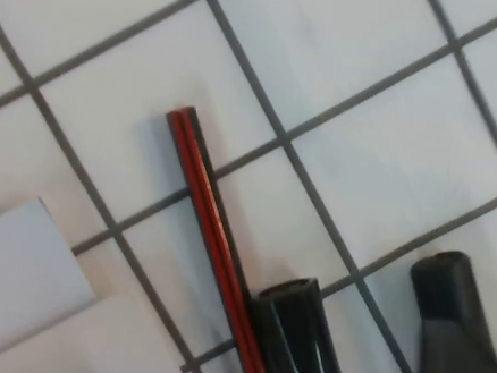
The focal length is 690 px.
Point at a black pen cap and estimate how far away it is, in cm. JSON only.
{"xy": [289, 318], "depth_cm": 16.2}
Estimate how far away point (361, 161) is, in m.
0.17
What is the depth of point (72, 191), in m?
0.17
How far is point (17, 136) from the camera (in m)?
0.17
